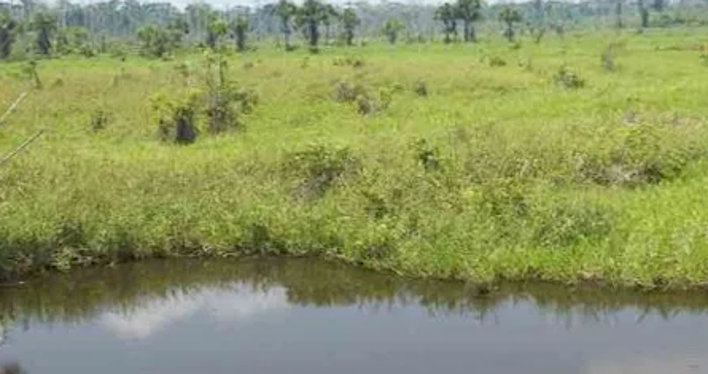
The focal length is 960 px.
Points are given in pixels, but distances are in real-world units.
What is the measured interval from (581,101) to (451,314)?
63.0ft

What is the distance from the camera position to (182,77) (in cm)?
4106

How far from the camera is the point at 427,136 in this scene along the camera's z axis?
23403mm

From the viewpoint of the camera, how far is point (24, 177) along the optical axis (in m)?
19.9

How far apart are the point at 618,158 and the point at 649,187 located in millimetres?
1450

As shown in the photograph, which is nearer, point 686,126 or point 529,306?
point 529,306

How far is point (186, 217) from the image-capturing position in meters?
18.2

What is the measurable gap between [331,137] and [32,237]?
410 inches

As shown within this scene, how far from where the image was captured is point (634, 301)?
14.2 metres

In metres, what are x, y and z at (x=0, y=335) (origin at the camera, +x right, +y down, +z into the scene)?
(-5.10, 2.16, 14.39)

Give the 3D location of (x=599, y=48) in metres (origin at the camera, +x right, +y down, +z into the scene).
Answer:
(17.32, -9.76, 66.97)

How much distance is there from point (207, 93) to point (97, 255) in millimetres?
14022

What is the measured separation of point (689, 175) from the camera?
816 inches

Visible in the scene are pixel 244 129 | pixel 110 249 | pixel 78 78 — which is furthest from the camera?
pixel 78 78

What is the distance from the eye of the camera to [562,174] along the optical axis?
805 inches

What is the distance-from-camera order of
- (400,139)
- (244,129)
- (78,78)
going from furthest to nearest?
(78,78) → (244,129) → (400,139)

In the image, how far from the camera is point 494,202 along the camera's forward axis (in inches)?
681

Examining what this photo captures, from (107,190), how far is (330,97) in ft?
53.5

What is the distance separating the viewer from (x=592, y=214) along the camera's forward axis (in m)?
16.6

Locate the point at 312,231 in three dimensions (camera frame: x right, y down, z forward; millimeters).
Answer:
(-727, 813, 17553)

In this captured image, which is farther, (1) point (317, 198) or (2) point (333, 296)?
(1) point (317, 198)

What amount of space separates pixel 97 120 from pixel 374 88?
10.8 m
